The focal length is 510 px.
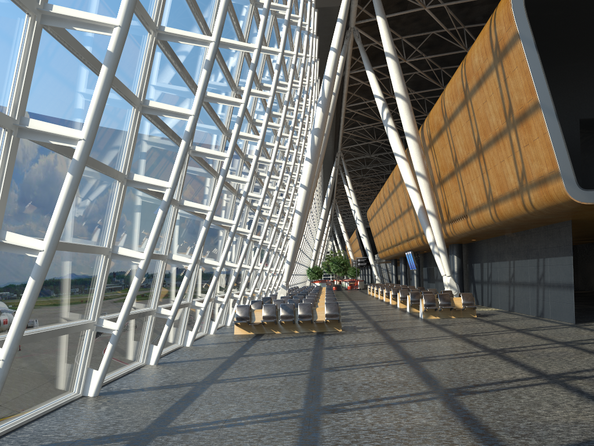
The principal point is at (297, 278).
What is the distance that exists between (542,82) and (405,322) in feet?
28.2

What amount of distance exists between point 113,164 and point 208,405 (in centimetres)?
365

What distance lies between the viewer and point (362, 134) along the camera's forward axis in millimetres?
52995

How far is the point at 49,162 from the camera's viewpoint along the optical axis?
5730 mm

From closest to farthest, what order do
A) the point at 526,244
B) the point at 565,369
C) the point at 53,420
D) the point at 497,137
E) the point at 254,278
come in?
the point at 53,420 → the point at 565,369 → the point at 497,137 → the point at 526,244 → the point at 254,278

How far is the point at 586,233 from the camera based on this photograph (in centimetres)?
2151

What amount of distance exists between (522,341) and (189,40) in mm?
9423

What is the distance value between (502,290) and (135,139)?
1732cm

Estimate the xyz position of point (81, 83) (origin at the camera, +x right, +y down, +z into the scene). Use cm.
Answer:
(-254, -230, 604)

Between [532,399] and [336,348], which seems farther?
[336,348]

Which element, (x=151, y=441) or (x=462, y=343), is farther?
(x=462, y=343)

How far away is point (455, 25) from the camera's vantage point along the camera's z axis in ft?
102

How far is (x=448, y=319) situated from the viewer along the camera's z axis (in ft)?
58.7

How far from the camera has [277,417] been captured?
6136 millimetres

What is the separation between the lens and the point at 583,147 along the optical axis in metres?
19.2

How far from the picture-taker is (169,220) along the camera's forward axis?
33.7 ft

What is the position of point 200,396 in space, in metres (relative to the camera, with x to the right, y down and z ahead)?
(-1.40, 1.71, 7.42)

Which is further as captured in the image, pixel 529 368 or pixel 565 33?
pixel 565 33

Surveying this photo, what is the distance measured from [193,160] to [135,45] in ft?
12.6

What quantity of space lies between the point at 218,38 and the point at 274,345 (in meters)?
7.28

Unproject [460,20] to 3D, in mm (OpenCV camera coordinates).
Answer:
(10442, -16514, 32702)

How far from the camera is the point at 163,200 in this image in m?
7.58

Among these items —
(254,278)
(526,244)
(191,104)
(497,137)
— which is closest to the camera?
(191,104)
